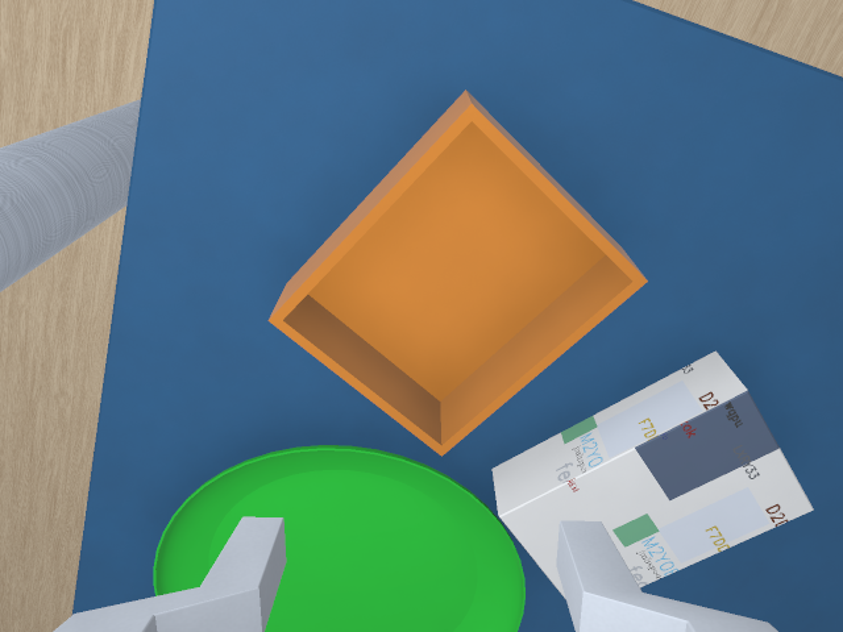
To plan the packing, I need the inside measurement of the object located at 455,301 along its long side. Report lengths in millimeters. 139 mm
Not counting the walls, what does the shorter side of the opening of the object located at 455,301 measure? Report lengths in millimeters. 115 mm
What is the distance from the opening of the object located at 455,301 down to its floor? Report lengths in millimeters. 46 mm
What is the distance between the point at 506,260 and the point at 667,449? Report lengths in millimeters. 144 mm
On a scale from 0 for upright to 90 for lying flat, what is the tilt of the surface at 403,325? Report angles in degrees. 90°
